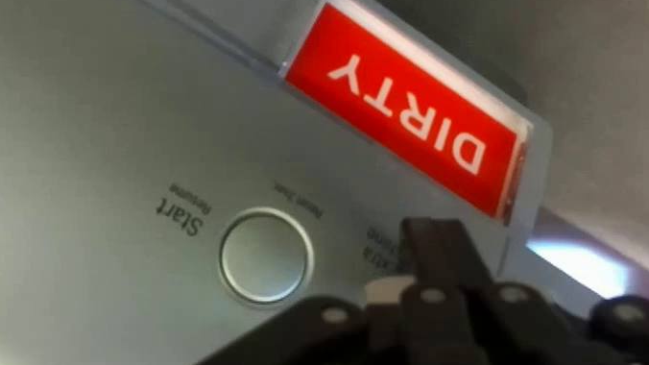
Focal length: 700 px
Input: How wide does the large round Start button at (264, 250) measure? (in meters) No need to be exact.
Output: 0.02 meters wide.
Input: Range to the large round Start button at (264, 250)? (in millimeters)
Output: 165 millimeters or so.
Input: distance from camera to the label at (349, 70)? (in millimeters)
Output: Its depth is about 205 millimeters.
